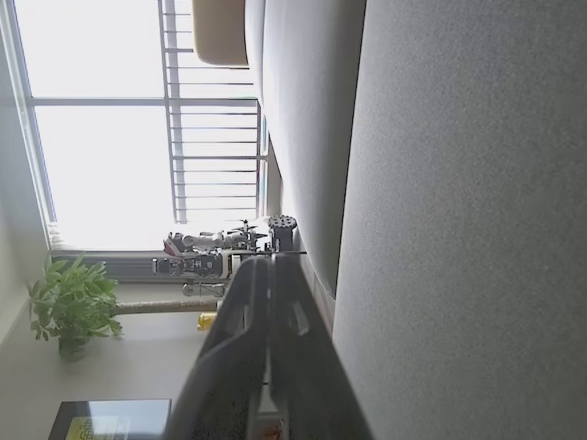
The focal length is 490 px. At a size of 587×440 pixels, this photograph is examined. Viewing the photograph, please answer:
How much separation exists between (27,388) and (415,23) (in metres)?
3.804

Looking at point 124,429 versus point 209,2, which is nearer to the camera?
point 209,2

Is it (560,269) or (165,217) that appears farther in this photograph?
(165,217)

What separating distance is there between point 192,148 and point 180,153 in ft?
0.350

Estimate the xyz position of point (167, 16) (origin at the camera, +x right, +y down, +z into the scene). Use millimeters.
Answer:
(-895, -1447, 3415)

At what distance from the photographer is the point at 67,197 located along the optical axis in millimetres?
3995

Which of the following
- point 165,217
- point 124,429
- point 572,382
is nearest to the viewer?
point 572,382

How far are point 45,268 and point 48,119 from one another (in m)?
1.200

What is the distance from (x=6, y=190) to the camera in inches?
140.84

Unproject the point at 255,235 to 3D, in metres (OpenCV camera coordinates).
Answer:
(-0.242, 0.100, 3.156)

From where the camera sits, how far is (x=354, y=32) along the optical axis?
0.603 m

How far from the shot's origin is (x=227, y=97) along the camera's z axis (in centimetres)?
376.0

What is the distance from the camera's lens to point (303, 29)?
772 millimetres

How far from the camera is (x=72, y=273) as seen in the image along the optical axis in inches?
152.28

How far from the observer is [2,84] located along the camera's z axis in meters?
3.230

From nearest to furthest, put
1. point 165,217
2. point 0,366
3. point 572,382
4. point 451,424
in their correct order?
point 572,382
point 451,424
point 0,366
point 165,217

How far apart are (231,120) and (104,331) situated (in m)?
1.891

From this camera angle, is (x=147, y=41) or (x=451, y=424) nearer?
(x=451, y=424)

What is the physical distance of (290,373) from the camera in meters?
0.075

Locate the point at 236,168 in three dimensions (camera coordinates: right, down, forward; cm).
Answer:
(-46.7, -41.7, 404.0)

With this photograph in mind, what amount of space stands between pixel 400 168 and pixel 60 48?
3768 millimetres

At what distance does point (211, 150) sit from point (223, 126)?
0.225 m

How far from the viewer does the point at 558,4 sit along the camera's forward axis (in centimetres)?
17.4
